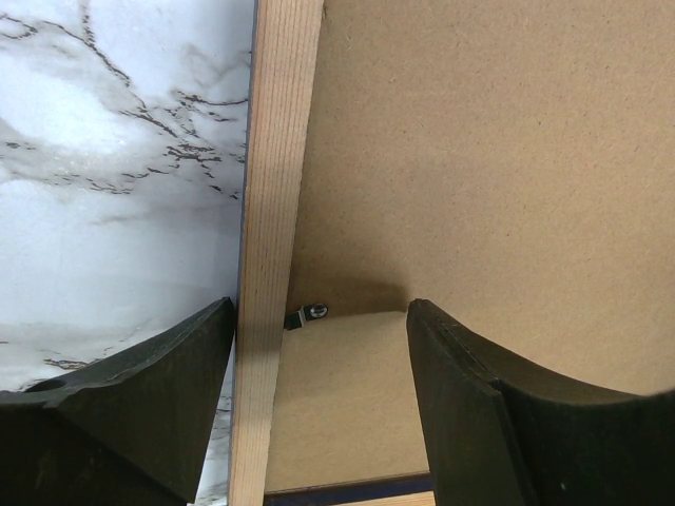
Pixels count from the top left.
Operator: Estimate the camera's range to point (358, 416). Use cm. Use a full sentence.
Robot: Seen from the camera, point (358, 416) lies at a depth of 18.7 cm.
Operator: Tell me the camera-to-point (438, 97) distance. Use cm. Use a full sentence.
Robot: Looking through the camera, point (438, 97) is about 12.7 cm away.
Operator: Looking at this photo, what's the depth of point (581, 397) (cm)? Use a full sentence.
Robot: Point (581, 397) lies at roughly 6.1 cm from the camera.
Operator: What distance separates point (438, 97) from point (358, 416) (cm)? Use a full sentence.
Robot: A string stretched from point (438, 97) to point (358, 416) would measure 13.7 cm.
